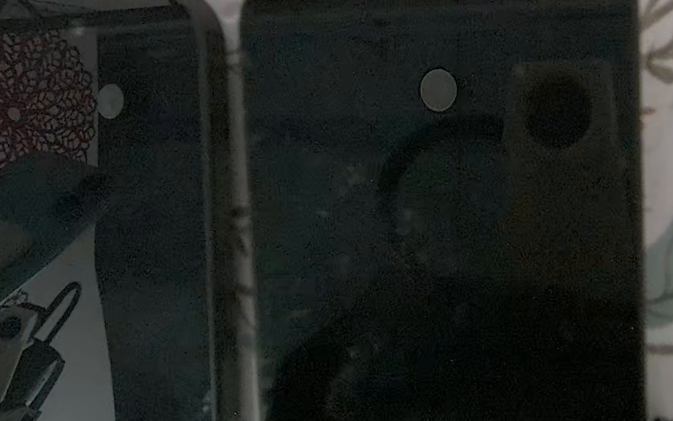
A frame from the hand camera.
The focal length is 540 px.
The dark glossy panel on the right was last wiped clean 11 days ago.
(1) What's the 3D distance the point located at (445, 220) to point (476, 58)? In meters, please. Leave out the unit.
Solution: 0.026
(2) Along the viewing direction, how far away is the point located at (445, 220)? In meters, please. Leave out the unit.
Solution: 0.091
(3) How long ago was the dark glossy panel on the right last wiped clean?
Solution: 11 days ago.
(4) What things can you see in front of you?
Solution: Two dark glossy panels, pale round spots, a red lacy pattern, a patterned light surface.
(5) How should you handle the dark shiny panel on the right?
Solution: Gently, by its edges, without scratching it.
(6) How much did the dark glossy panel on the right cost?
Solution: I can't tell its price from a photo.
